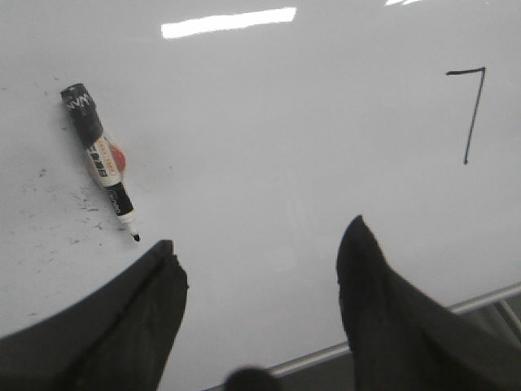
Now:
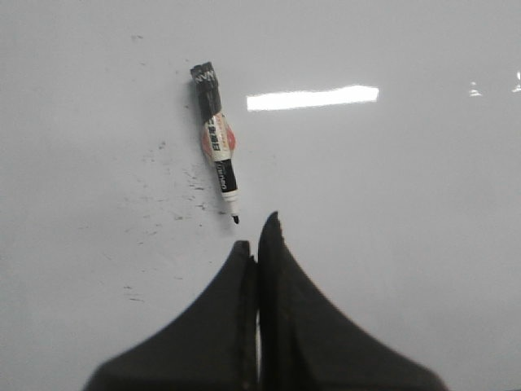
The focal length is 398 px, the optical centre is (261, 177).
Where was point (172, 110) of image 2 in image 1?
[48, 134]
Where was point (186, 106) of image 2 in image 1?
[62, 128]
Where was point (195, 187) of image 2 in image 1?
[88, 209]
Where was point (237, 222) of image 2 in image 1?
[138, 240]
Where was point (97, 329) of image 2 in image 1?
hidden
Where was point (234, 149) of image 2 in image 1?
[125, 168]
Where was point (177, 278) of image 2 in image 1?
hidden
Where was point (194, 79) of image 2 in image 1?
[66, 105]
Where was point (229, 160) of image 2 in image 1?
[119, 184]
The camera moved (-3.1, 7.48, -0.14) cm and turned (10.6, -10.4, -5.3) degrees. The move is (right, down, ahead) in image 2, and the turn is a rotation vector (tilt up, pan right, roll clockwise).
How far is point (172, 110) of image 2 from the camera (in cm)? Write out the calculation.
In image 1: (48, 134)
Lens distortion: small
Corrected for the turn = (48, 134) rotated by (-10.6, 10.4, 5.3) degrees = (136, 194)
Disparity in y = 194 - 110 = 84 px
Pixels from centre = 194 - 177 = 17 px
Depth = (focal length * move down - pixels from centre * move ahead) / disparity = (398 * 7.48 - 17 * (-0.14)) / 84 = (2977.04 - (-2.38)) / 84 = 2979.42 / 84 = 35.5 cm
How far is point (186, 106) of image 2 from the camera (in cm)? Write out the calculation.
In image 1: (62, 128)
Lens distortion: small
Corrected for the turn = (62, 128) rotated by (-10.6, 10.4, 5.3) degrees = (149, 189)
Disparity in y = 189 - 106 = 83 px
Pixels from centre = 189 - 177 = 12 px
Depth = (focal length * move down - pixels from centre * move ahead) / disparity = (398 * 7.48 - 12 * (-0.14)) / 83 = (2977.04 - (-1.68)) / 83 = 2978.72 / 83 = 35.9 cm
